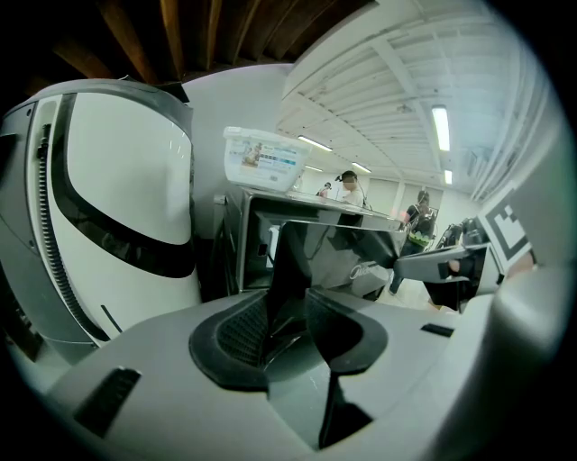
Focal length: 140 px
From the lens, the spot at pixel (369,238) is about 5 inches away.
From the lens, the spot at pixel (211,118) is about 40 inches away.
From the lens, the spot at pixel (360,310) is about 3 inches away.
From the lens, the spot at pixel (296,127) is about 120 inches away.
